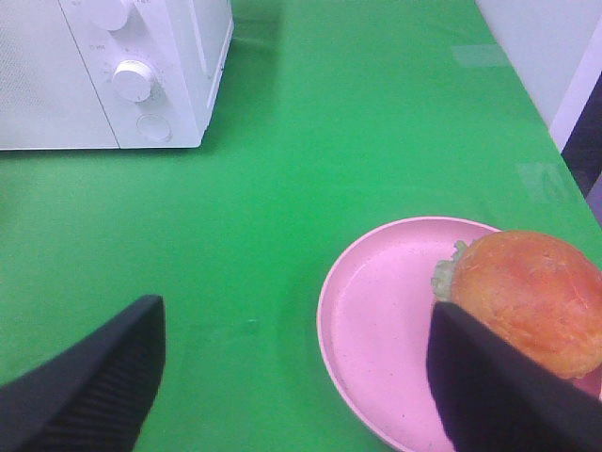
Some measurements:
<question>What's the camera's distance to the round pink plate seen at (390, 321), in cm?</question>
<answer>approximately 33.8 centimetres</answer>
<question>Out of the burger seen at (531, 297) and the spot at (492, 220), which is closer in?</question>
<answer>the burger seen at (531, 297)</answer>
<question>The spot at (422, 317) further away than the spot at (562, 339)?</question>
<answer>yes</answer>
